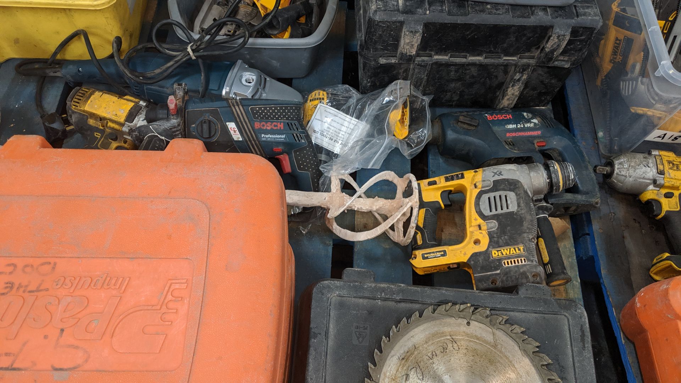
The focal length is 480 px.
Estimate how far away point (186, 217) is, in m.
0.599
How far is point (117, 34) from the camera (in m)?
0.874
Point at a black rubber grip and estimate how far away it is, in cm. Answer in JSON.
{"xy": [550, 249], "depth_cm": 76.0}
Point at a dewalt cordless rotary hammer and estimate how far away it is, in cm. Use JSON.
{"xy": [496, 224], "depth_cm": 74.9}
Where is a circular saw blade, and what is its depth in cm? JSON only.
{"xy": [459, 349], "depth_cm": 58.5}
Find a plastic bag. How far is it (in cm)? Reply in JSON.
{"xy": [366, 125], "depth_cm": 86.5}
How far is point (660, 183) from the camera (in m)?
0.828
